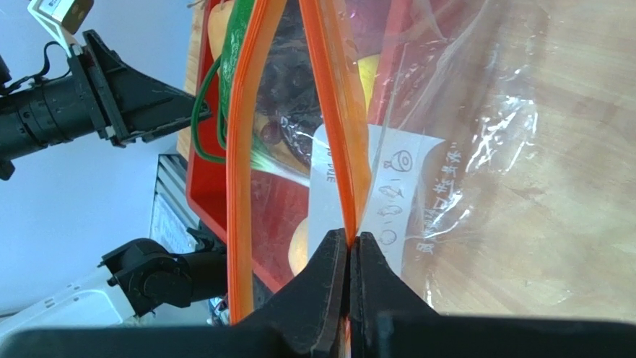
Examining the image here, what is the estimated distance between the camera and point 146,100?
44.2cm

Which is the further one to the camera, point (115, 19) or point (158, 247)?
point (115, 19)

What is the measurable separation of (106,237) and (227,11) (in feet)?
1.849

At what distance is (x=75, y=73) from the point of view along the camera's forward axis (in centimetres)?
42.5

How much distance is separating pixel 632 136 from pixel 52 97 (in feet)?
1.507

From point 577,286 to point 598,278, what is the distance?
0.56 inches

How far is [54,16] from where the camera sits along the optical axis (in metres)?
0.441

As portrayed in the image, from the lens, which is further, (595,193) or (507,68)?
(507,68)

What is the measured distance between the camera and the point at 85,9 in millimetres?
468

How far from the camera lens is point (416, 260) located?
385 mm

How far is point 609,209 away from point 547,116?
2.72 inches

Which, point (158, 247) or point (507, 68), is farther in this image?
point (158, 247)

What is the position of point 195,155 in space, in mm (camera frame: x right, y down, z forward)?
(-139, -27, 546)

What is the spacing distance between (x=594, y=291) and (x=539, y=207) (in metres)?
0.061

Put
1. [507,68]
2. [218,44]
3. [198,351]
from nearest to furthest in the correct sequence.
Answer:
[198,351], [507,68], [218,44]

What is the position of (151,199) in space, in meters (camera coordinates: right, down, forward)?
(-0.309, 0.039, 0.890)

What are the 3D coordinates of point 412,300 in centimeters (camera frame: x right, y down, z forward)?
(1.8, 2.3, 8.8)

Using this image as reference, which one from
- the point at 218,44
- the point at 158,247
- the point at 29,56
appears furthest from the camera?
the point at 29,56

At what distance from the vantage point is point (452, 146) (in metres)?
0.351

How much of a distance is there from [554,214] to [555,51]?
104 millimetres

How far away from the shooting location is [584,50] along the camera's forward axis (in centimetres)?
27.1

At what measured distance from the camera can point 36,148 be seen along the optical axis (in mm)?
446

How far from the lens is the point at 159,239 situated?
87.1cm
